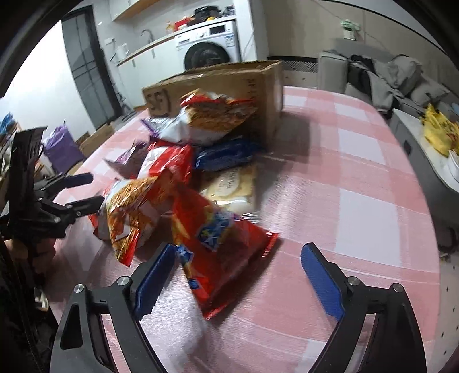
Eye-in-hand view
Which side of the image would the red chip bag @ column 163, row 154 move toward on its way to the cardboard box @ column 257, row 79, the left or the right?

Right.

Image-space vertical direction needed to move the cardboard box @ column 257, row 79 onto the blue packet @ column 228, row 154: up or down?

Down.

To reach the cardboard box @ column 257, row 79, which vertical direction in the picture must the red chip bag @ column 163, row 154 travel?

Up.

